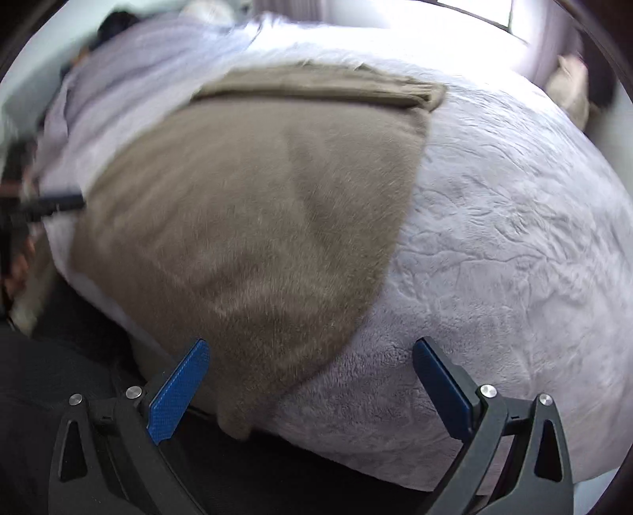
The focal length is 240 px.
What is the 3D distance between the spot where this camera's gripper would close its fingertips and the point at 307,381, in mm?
26

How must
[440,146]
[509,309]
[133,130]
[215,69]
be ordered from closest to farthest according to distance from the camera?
1. [509,309]
2. [440,146]
3. [133,130]
4. [215,69]

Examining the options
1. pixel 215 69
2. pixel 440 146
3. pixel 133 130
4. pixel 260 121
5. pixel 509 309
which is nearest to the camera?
pixel 509 309

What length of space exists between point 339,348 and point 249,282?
64 mm

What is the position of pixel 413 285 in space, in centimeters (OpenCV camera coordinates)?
(6.0, 1.1, 13.3)

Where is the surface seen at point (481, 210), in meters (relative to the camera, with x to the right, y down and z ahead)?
(0.137, -0.047, 0.157)

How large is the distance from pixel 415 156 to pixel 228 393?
0.784 ft

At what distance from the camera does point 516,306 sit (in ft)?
0.37

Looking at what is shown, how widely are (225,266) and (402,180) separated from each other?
148 millimetres

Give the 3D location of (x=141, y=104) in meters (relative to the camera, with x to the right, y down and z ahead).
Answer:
(-0.488, -0.465, 0.441)

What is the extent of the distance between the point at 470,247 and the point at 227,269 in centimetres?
16.1

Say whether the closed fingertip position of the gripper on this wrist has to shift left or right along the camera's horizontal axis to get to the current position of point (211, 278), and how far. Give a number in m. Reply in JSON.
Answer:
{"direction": "left", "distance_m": 0.064}

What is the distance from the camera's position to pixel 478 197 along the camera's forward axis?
166 mm

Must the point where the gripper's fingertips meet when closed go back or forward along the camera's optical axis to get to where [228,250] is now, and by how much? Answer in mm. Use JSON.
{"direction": "forward", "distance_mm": 23}

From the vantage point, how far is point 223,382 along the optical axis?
0.403 ft

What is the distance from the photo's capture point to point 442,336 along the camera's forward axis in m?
0.12

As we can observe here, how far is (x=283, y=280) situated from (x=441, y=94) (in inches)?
17.57

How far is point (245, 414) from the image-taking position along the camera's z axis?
113 millimetres

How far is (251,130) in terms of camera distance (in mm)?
246

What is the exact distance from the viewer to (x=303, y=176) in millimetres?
187

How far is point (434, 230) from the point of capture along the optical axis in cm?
14.9

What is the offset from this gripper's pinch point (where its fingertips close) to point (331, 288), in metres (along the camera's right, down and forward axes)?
(0.010, -0.025, 0.004)

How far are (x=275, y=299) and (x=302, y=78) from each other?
438mm

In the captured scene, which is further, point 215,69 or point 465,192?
point 215,69

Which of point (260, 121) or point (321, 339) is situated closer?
point (321, 339)

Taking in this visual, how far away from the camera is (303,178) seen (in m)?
0.18
